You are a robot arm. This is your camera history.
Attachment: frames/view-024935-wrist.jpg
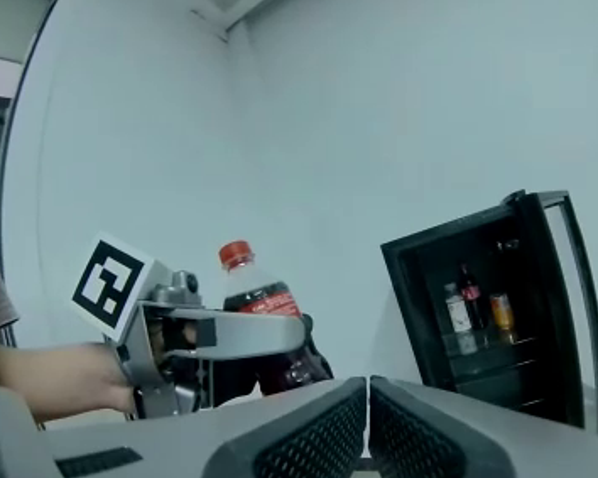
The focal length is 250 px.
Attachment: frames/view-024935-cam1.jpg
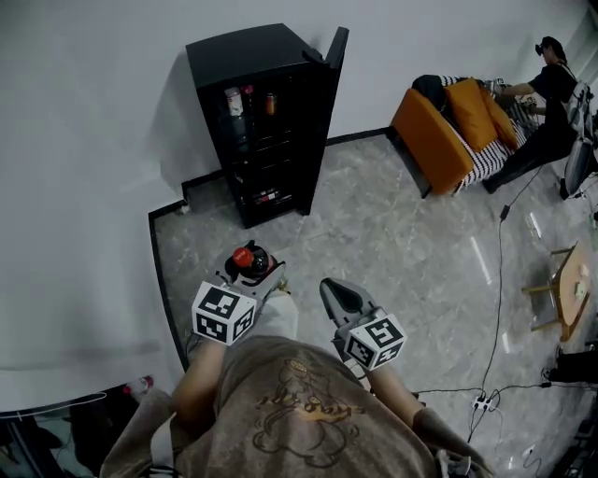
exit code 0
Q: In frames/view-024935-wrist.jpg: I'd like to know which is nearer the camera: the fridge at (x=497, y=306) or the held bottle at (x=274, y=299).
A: The held bottle
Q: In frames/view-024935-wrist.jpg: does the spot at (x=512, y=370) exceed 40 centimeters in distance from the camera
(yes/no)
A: Yes
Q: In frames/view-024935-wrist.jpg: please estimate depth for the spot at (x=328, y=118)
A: 118.2 centimeters
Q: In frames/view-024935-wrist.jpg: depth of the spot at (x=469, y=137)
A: 84.8 centimeters
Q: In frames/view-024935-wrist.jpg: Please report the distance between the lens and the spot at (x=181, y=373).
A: 20.0 centimeters
